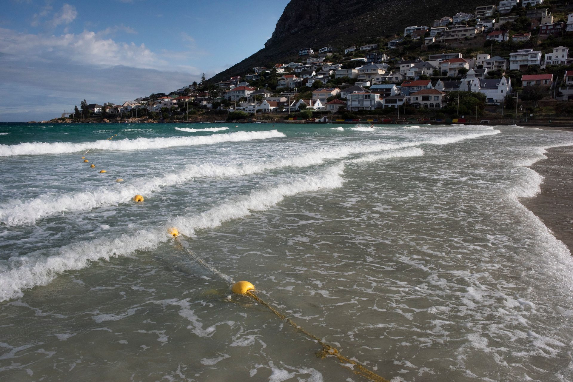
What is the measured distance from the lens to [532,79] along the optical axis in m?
79.4

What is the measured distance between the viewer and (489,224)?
707 centimetres

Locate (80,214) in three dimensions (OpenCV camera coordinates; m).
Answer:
(-4.48, 0.51, 7.73)

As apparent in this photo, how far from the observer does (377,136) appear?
35.3m

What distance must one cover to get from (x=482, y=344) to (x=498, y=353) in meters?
0.15

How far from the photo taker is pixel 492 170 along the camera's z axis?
1366 cm

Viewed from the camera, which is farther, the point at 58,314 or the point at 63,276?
the point at 63,276

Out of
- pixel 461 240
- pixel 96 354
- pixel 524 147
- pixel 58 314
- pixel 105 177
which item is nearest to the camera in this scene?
pixel 96 354

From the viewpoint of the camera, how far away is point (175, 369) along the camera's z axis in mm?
3104

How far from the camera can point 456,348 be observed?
11.1 feet

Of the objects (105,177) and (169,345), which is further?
(105,177)

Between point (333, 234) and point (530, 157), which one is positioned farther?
point (530, 157)

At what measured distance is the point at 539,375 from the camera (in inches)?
119

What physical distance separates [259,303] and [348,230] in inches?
122

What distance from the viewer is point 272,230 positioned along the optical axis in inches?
270

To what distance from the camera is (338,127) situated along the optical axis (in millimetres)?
57219

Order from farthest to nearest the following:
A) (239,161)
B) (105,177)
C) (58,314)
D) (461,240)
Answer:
(239,161)
(105,177)
(461,240)
(58,314)

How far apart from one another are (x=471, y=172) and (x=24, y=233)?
532 inches

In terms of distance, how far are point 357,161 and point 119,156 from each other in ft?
41.9

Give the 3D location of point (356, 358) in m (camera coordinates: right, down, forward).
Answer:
(0.63, 1.52, 3.23)

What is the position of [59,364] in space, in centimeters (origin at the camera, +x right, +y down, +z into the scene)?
(-203, 155, 318)

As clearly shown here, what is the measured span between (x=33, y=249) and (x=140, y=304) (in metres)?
2.79

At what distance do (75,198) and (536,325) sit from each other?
9.06m
